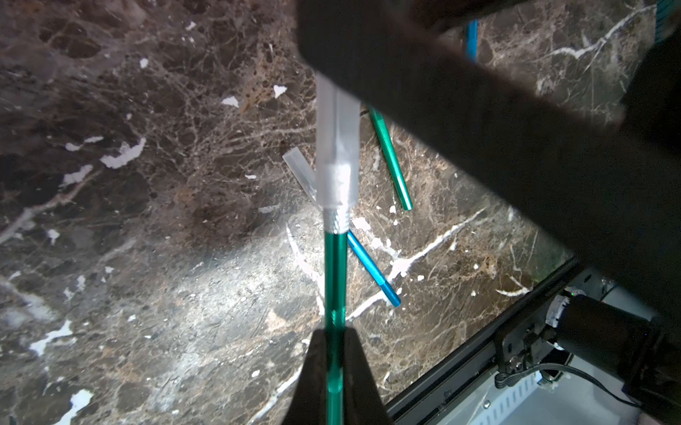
How far off is the green carving knife at column 334, row 275 from whoever took this picture? No need to be exact. -> About 72 millimetres from the camera.
Compute the depth of the marble tabletop at column 147, row 221 in camera coordinates. No need to be exact. -> The camera is 128 millimetres from the marble tabletop at column 147, row 221.
If I'm looking through this camera, how far away is the spot at column 528, row 238? No need to be exact. -> Roughly 257 millimetres.
I want to know how far the spot at column 564, row 300 is from the camera. No need to be exact. -> Roughly 268 millimetres.
How far back from the lens is the spot at column 388, row 397? No need to be exact. -> It's roughly 214 millimetres from the lens.
How far off is the spot at column 424, row 186 from whoever took this picture? No need to be exact. -> Somewhere near 194 millimetres.
